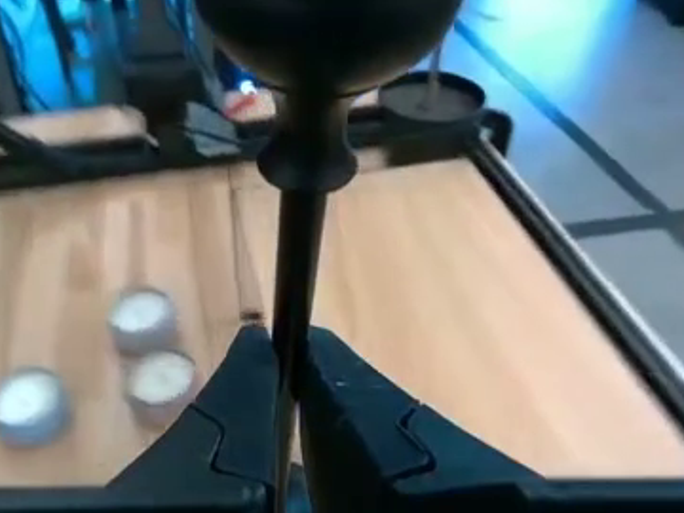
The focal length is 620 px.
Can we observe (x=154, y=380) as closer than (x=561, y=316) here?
No

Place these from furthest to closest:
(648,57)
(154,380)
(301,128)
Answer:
(648,57), (154,380), (301,128)

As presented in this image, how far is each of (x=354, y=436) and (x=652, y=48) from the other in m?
3.515

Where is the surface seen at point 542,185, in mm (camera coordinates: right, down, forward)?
(669, -243, 2253)

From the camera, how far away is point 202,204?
2.299 ft

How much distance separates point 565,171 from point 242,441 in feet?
7.885

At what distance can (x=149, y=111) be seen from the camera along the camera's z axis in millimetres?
695

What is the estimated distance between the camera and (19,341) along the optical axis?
533 mm

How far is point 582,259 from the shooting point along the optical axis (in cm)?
65.1

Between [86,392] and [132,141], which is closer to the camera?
[86,392]

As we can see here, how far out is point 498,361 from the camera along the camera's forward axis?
375mm

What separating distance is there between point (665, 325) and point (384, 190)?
1580 mm

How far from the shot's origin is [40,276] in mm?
598

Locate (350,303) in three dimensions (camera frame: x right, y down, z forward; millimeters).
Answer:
(4, 30, 402)

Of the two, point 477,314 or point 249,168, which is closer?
point 477,314

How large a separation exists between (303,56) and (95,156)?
0.725 metres

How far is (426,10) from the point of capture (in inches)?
2.93

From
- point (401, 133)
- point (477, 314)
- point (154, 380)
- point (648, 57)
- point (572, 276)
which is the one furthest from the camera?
point (648, 57)

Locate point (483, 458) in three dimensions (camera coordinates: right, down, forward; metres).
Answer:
(0.014, 0.021, 0.066)

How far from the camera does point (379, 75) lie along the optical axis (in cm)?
7.8

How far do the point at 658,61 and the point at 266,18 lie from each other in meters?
3.380

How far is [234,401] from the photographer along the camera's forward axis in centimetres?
7.5

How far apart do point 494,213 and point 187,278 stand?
0.990 ft
